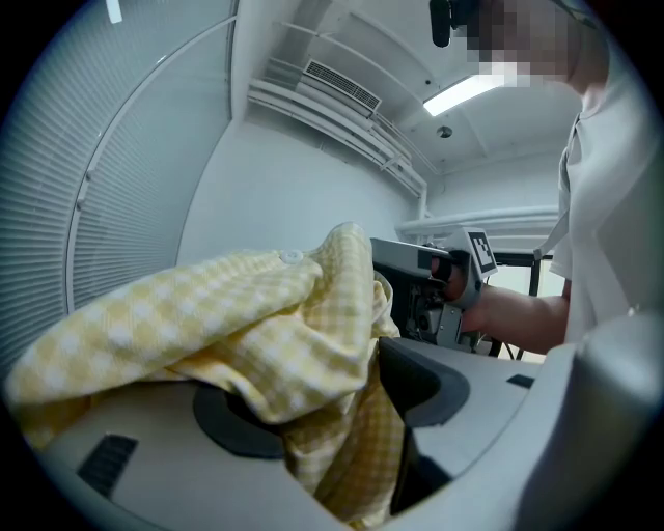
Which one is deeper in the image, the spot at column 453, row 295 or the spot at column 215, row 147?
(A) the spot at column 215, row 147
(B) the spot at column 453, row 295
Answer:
A
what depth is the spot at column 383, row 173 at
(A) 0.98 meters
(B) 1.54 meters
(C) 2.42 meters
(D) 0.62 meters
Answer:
C
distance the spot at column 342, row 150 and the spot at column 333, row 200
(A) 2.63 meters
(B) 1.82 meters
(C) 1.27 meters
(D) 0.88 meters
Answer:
D
